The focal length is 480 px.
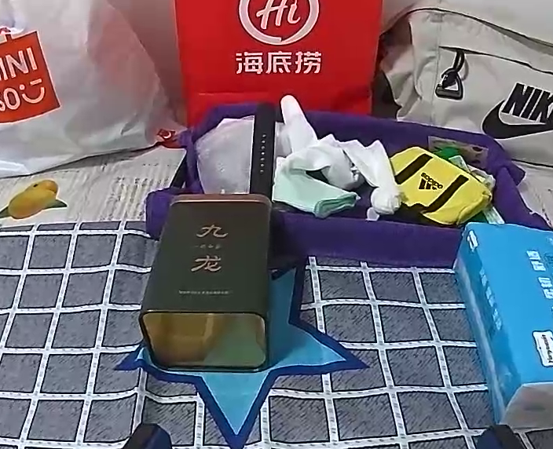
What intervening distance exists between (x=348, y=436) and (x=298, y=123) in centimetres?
29.9

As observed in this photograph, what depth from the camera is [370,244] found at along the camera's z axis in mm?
392

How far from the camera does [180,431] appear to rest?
0.278m

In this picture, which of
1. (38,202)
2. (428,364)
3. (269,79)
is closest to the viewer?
(428,364)

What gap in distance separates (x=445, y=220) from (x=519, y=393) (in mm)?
184

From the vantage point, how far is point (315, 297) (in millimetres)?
369

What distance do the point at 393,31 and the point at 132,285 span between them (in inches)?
18.11

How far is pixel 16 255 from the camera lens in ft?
1.278

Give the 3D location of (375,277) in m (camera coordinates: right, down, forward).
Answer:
(0.081, 0.043, 0.390)

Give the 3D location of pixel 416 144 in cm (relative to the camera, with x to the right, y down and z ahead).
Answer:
(16.1, -9.7, 54.3)

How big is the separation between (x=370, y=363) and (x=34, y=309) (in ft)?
0.880

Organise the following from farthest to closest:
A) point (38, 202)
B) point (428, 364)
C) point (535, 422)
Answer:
point (38, 202) > point (428, 364) > point (535, 422)

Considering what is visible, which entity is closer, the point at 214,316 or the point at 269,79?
the point at 214,316

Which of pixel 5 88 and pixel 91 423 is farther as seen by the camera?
pixel 5 88

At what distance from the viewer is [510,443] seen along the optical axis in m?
0.091

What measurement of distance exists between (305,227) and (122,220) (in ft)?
0.609

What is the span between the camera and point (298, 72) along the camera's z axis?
543 mm

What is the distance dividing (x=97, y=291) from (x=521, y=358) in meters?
0.314

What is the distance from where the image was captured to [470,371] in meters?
0.314

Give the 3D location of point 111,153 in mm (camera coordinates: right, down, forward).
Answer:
(-196, -89, 552)

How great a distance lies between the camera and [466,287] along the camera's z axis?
35.8cm

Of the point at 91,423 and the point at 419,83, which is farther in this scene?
the point at 419,83

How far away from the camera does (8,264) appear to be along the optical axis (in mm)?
384
